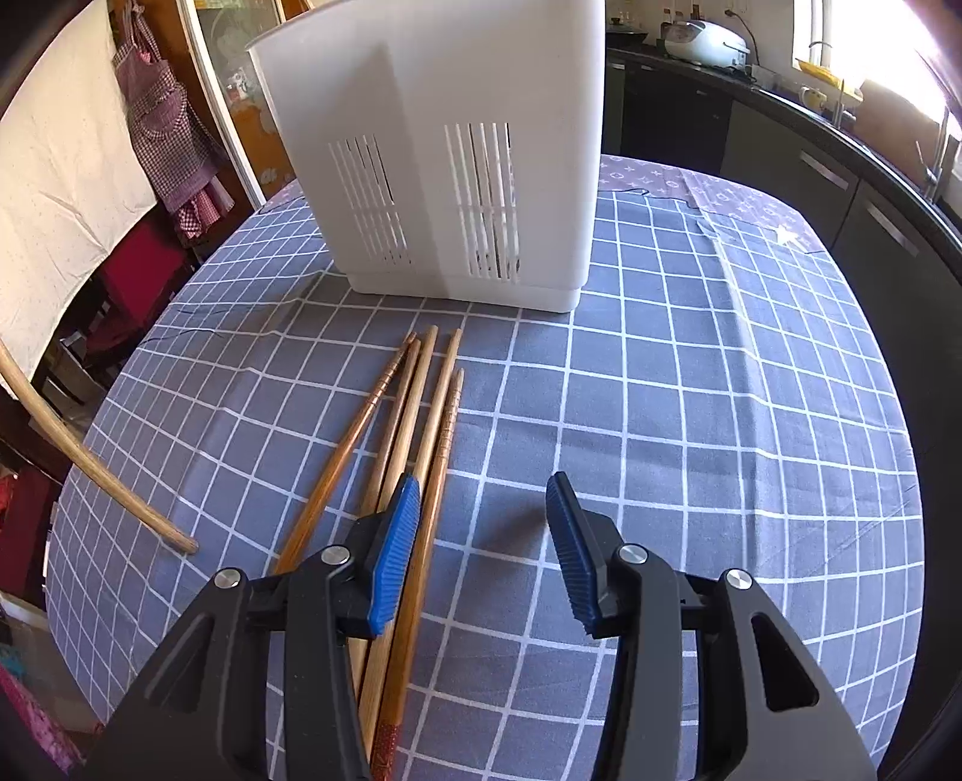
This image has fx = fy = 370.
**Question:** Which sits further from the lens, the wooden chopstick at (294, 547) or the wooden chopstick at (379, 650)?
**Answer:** Farther: the wooden chopstick at (294, 547)

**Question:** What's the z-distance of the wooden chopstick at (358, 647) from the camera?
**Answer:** That's 9.9 cm.

